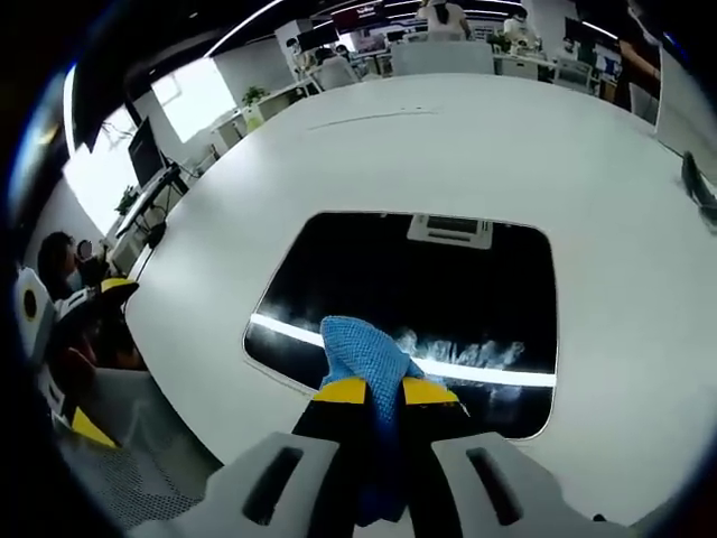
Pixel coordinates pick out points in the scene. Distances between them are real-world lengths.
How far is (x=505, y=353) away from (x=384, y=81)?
106.9 cm

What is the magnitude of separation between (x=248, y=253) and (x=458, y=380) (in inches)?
9.88

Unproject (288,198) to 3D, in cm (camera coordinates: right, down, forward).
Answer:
(-11.1, -10.1, 29.8)

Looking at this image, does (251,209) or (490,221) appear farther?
(251,209)

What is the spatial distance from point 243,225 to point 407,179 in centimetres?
22.9

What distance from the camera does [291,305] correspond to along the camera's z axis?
185mm

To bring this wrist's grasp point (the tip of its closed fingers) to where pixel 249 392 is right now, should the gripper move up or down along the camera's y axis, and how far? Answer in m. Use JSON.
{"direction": "down", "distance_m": 0.041}

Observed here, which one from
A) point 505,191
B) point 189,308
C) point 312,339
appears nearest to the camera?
point 312,339

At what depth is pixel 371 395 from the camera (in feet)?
0.294

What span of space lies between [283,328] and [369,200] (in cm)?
15.6

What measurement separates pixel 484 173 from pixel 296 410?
0.290 meters

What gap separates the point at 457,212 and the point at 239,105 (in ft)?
18.114

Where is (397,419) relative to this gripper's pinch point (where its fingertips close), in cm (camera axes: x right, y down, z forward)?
(0.0, 0.5, -4.6)

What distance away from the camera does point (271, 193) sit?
32.6 cm

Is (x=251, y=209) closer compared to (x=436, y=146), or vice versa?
(x=436, y=146)

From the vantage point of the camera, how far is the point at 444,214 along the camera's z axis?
20.3 cm

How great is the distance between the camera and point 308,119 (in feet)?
1.901

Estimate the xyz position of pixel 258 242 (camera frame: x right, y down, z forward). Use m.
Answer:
(-0.134, -0.036, 0.259)

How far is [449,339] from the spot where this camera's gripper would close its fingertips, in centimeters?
4.2

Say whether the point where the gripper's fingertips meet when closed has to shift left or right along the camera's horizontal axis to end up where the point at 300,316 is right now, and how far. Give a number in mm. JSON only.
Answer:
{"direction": "left", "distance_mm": 65}

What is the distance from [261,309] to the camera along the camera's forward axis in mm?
192

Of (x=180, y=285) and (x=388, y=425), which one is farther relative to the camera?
(x=180, y=285)

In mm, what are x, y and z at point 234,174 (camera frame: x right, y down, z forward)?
(-328, -238, 468)

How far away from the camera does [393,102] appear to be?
0.480 meters

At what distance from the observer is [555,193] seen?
18.4cm

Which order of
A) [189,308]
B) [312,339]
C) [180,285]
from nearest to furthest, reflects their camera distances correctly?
[312,339] → [189,308] → [180,285]

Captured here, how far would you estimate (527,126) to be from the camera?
283 mm
